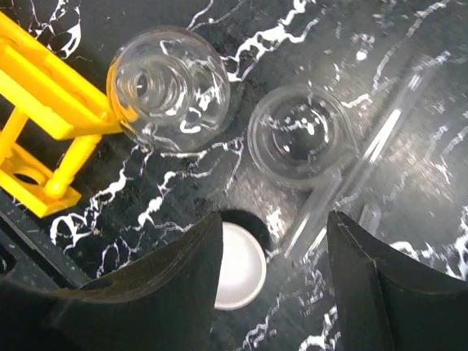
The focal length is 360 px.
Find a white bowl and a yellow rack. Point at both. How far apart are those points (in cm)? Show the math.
White bowl: at (242, 270), depth: about 26.0 cm
Yellow rack: at (56, 100), depth: about 21.7 cm
Gap in the image plane: about 16.1 cm
Depth gap = 26.0 - 21.7 = 4.3 cm
Straight-line distance = sqrt(gap in the image plane^2 + depth gap^2) = sqrt(16.1^2 + 4.3^2) = 16.7 cm
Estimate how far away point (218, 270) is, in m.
0.133
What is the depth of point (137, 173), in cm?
28.0
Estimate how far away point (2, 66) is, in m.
0.202
